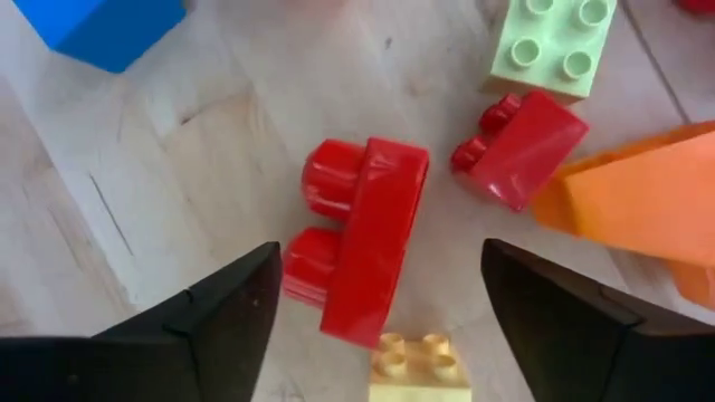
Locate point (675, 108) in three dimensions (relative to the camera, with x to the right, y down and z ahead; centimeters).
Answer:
(11.4, -3.2, 12.9)

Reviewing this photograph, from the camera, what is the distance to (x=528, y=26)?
0.113 metres

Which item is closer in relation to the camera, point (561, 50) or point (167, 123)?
point (561, 50)

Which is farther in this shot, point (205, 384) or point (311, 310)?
point (311, 310)

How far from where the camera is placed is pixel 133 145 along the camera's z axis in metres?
0.147

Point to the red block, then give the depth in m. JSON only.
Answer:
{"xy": [358, 255], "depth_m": 0.111}

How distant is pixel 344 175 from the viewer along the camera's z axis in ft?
0.370

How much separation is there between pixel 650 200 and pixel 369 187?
0.080 metres

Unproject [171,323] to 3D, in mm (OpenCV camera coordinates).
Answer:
(-31, 21, 61)

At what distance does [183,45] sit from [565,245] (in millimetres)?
166

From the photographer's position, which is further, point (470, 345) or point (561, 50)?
point (470, 345)

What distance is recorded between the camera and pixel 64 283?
0.500ft

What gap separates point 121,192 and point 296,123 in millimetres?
79

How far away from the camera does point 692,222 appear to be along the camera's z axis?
0.332 ft

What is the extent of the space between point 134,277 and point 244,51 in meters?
0.102

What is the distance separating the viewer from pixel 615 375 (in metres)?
0.060

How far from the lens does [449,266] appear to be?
0.139 meters

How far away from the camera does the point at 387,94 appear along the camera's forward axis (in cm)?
13.7
